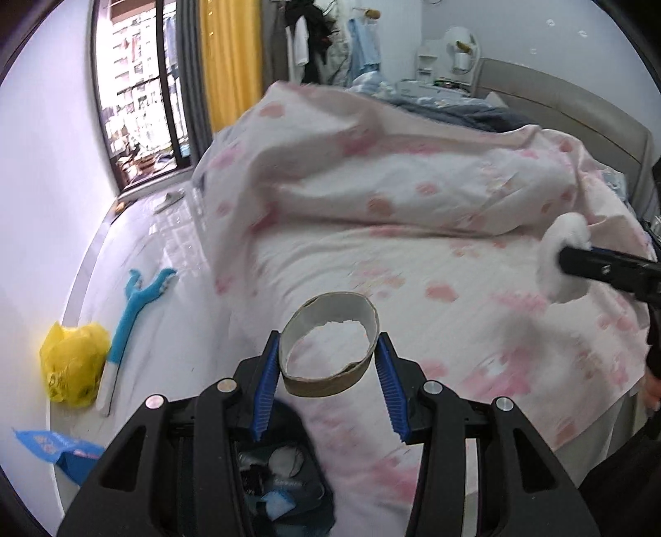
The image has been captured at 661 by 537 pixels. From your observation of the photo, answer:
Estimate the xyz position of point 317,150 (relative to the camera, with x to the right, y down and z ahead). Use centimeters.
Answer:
(-1.3, -14.8, 28.2)

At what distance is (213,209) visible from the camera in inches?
11.85

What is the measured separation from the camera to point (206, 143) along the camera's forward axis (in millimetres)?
1462

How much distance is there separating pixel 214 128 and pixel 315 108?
1618mm

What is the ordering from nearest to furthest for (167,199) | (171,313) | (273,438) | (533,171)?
(533,171) < (273,438) < (171,313) < (167,199)

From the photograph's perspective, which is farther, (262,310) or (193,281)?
(193,281)

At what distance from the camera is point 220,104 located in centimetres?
135.3

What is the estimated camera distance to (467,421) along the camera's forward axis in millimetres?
63

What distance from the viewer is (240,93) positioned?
138.9 centimetres

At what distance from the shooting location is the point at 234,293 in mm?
357

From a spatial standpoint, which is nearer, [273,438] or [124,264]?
[273,438]

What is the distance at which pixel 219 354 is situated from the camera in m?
0.656

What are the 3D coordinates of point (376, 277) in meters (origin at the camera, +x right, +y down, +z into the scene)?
(0.045, 0.004, 0.241)

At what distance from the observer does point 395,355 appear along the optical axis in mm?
98

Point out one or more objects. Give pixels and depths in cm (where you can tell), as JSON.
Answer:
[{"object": "dark trash bin", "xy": [285, 474], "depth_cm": 40.5}, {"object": "sock", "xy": [552, 267]}, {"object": "blue-and-white plush toy", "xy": [132, 313], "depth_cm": 71.7}, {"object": "blue packet", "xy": [54, 447]}, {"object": "brown cardboard tube", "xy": [330, 347], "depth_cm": 20.2}, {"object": "yellow plastic bag", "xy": [72, 364]}]

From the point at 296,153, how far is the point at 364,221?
4.56 inches

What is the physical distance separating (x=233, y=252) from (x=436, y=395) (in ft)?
1.007

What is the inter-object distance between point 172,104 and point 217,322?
6.012 feet
